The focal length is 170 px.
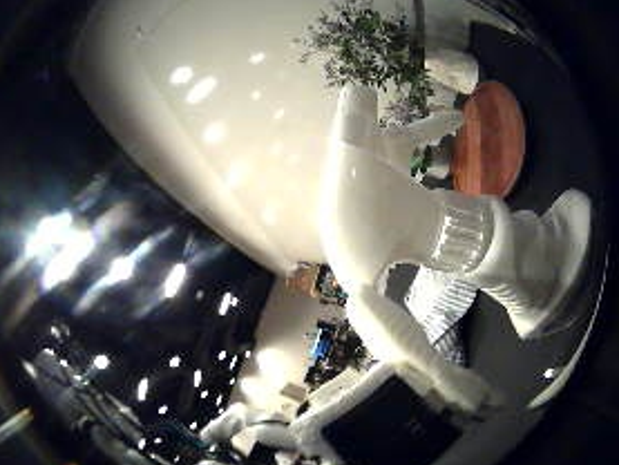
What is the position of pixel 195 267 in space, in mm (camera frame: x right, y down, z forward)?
(-2380, 758, 3122)

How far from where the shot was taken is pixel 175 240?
2685 millimetres

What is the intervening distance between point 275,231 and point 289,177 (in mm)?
981

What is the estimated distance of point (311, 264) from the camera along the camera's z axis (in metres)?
2.931

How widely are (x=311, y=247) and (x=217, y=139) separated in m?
1.599

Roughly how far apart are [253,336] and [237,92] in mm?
6171

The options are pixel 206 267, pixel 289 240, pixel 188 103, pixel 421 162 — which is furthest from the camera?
pixel 206 267

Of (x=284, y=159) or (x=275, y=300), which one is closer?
(x=284, y=159)

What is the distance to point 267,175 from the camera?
1.173 metres

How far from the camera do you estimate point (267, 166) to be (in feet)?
3.583

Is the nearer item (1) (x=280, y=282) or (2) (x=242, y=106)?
(2) (x=242, y=106)

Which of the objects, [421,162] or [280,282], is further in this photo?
[280,282]

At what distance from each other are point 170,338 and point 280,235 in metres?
3.249

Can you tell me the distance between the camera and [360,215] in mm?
55

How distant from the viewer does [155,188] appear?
7.210 feet

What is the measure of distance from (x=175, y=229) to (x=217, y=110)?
9.335 feet

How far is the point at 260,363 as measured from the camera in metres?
4.447

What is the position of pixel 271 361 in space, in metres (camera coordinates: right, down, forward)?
(-1.121, 3.986, 4.451)

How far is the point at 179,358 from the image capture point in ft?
8.344

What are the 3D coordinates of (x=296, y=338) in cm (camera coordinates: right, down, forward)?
(-38.0, 324.6, 472.5)

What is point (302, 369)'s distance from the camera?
417.6cm

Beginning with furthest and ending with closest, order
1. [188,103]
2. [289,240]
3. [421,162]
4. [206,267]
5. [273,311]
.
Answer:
1. [273,311]
2. [206,267]
3. [289,240]
4. [188,103]
5. [421,162]

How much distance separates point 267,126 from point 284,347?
18.513ft
